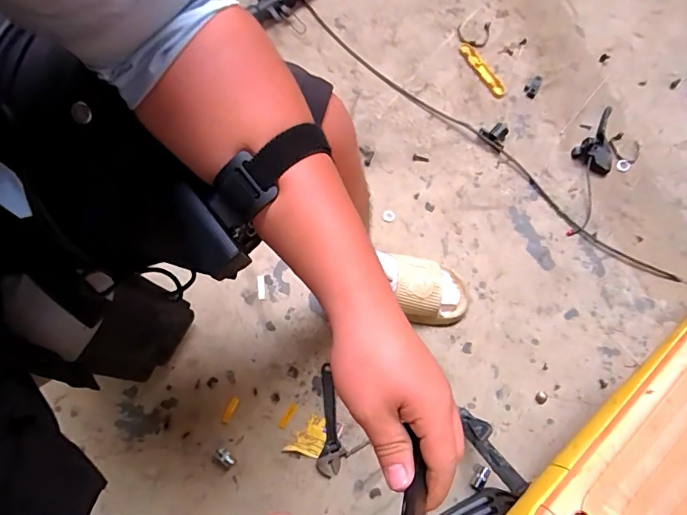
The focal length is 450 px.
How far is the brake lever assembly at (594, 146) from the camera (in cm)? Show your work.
Edge pixels: (605, 108), (605, 177)
Physical span parallel to the image plane: about 14.0 cm
Apparent span = 177 - 108 = 69 px
Depth = focal length * physical span / apparent span = 450 * 14.0 / 69 = 91.3 cm
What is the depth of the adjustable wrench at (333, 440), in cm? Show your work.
Edge pixels: (330, 365), (324, 477)
Physical span parallel to the image plane: about 20.2 cm
Apparent span = sqrt((330 - 324)^2 + (477 - 365)^2) = 112 px
Depth = focal length * physical span / apparent span = 450 * 20.2 / 112 = 81.2 cm
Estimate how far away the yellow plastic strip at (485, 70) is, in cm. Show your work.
Edge pixels: (461, 43), (503, 97)
Physical span parallel to the image plane: about 14.8 cm
Apparent span = sqrt((503 - 461)^2 + (97 - 43)^2) = 68 px
Depth = focal length * physical span / apparent span = 450 * 14.8 / 68 = 97.9 cm
